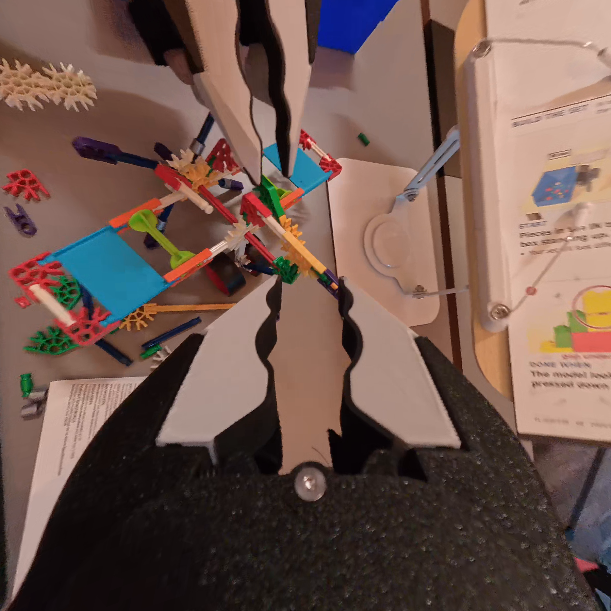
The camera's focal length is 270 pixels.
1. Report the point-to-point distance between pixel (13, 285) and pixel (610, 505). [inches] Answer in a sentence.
The actual distance between pixel (13, 285) and pixel (610, 505) is close to 140.2 inches.
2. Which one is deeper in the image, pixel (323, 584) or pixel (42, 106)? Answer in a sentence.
Of pixel (42, 106) and pixel (323, 584), the one sitting further away is pixel (42, 106).
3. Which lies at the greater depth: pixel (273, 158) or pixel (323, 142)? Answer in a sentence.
In terms of distance to the camera, between pixel (273, 158) and pixel (323, 142) the larger belongs to pixel (323, 142).
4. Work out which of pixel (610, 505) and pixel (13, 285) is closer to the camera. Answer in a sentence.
In the depth comparison of pixel (610, 505) and pixel (13, 285), the closer one is pixel (13, 285).
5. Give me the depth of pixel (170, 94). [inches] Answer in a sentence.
From where the picture was taken, pixel (170, 94) is about 11.1 inches away.
